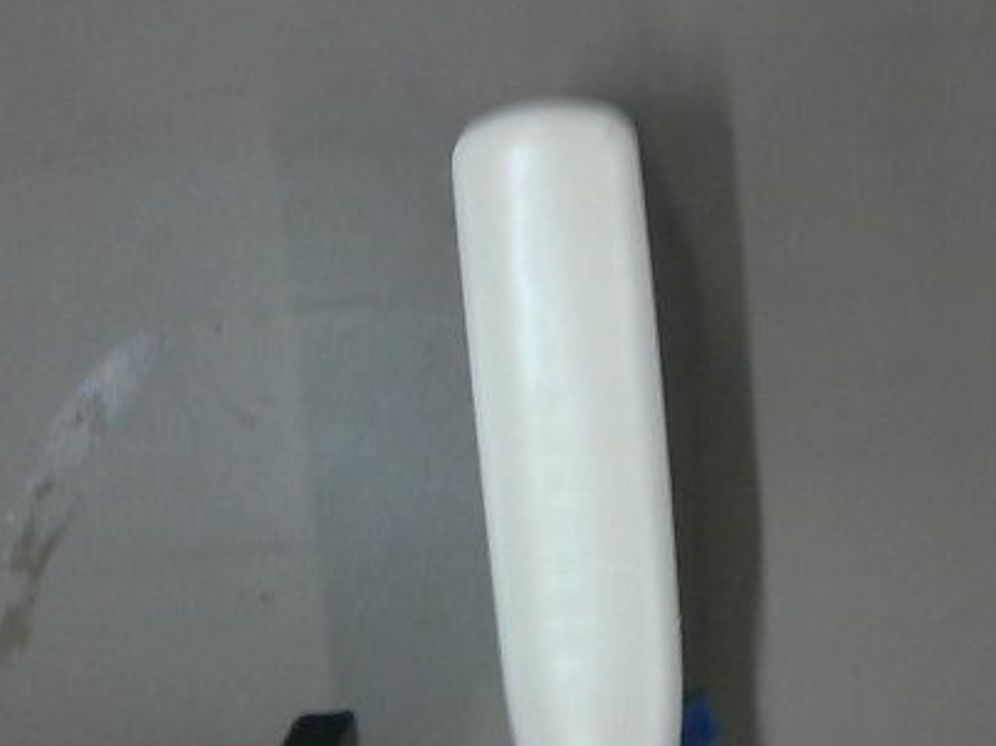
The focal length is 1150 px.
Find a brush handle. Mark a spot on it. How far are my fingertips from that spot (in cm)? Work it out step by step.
Where the fingertips would meet: pixel (700, 732), depth ≈ 16.0 cm
Brush handle: pixel (552, 238), depth ≈ 23.8 cm
Ahead = object depth − fingertip depth = 23.8 − 16.0 = 7.8 cm
Right of the fingertips ≈ -2.5 cm
Down from the fingertips ≈ -7.4 cm
Distance = √(ahead² + right² + down²) = √(7.8² + (-2.5)² + (-7.4)²) = 11.0 cm
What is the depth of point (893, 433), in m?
0.28
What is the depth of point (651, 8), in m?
0.28
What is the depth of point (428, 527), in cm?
29.3
